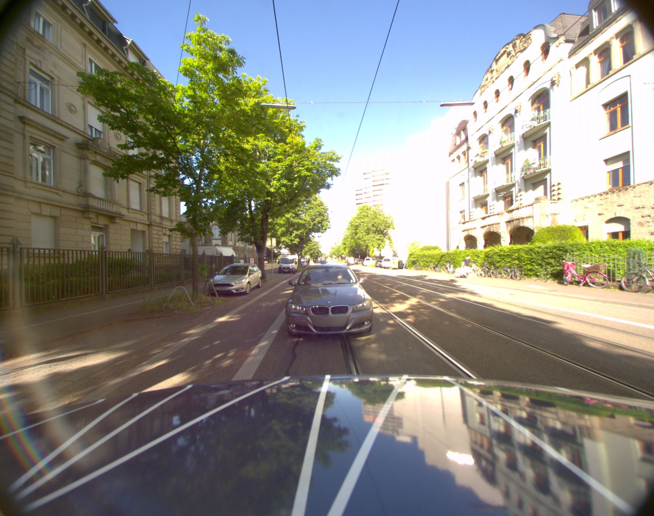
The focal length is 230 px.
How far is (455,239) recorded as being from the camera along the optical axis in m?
30.3

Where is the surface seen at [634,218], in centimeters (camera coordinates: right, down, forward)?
(1707, -238, 1281)

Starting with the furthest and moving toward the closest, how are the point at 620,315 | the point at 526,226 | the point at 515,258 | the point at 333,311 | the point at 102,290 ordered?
the point at 526,226
the point at 515,258
the point at 102,290
the point at 620,315
the point at 333,311

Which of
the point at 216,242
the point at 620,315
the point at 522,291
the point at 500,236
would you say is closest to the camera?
the point at 620,315

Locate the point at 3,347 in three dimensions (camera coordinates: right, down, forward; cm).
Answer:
(-652, 173, 461)

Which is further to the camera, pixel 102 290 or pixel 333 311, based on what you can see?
pixel 102 290

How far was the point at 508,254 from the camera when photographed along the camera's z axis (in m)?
14.2

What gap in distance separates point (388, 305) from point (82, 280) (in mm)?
12757

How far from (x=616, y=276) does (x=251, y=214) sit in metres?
20.8

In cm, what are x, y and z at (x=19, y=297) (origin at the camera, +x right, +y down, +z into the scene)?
(-897, 108, 667)

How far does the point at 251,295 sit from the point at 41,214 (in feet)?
38.4

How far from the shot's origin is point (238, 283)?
10.6 meters

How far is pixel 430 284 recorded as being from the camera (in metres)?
13.9

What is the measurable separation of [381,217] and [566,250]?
34.1 meters

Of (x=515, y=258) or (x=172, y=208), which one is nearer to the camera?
(x=515, y=258)

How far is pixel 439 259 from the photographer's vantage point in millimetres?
22567

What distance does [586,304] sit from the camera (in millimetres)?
7788

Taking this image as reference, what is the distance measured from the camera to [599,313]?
21.4 feet

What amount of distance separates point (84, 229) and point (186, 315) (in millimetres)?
13128

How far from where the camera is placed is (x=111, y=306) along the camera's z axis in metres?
8.48

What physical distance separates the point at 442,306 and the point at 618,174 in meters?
16.1

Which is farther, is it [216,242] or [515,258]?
[216,242]

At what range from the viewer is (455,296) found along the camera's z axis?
963cm
